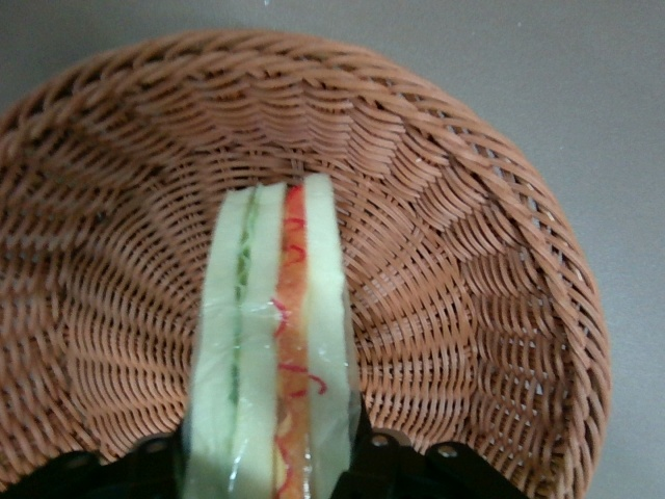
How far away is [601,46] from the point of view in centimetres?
18.6

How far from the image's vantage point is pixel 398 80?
0.138 meters

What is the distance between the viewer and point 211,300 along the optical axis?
13.2 cm

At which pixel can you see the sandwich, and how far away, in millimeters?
(272, 344), 125 millimeters

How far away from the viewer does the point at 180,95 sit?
5.99 inches

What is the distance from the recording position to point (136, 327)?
0.205m

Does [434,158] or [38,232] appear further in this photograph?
[38,232]

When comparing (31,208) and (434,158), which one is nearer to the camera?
(434,158)

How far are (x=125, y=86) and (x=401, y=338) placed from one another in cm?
15.8

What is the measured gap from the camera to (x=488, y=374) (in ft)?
0.649

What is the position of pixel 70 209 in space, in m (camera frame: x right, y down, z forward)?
(-0.122, -0.021, 0.184)

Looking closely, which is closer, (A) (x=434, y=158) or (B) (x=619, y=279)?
(A) (x=434, y=158)

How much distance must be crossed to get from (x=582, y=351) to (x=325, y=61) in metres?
0.142

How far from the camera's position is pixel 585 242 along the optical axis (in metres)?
0.203

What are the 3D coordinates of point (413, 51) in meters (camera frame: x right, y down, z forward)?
(0.037, -0.096, 0.189)

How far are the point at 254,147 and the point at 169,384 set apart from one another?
0.131 m

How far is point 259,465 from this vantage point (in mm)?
109

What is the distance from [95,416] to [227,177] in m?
0.151
